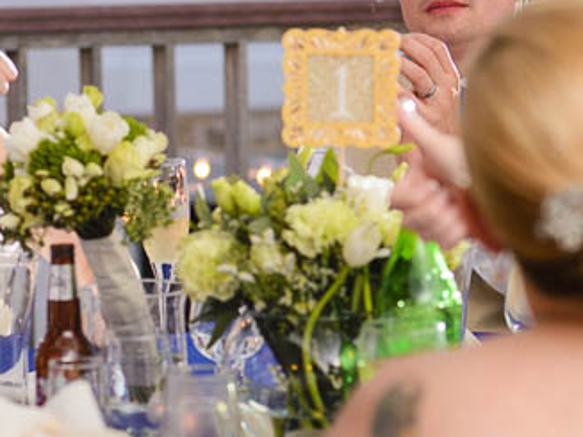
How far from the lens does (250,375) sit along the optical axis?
1.74 meters

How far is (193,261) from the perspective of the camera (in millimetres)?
1661

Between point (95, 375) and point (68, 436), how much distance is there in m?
0.31

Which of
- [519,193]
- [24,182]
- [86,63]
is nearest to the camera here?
[519,193]

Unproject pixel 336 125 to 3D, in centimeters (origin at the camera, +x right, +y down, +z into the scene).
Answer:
(6, -12, 206)

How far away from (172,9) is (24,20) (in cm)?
37

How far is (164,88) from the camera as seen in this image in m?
3.77

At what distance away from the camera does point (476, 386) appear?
1119 mm

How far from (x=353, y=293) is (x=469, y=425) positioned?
1.85 feet

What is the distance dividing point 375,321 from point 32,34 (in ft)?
7.42

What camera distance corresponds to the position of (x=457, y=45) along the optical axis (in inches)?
119

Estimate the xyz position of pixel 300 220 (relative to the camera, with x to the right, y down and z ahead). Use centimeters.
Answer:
(1, 0, 161)

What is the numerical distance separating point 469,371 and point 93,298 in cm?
83

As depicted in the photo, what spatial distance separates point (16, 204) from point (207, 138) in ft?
20.4

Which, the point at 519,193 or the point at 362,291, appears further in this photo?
the point at 362,291

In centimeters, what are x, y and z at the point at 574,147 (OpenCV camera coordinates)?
(20, -5, 108)

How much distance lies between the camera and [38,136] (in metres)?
1.81

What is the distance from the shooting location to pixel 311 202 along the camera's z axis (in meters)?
1.65

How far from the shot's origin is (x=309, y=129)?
2044mm

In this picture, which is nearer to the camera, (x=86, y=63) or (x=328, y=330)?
(x=328, y=330)

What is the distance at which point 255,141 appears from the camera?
7880 millimetres

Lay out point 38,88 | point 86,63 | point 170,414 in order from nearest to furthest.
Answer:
point 170,414 → point 86,63 → point 38,88

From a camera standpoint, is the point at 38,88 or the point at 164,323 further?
the point at 38,88
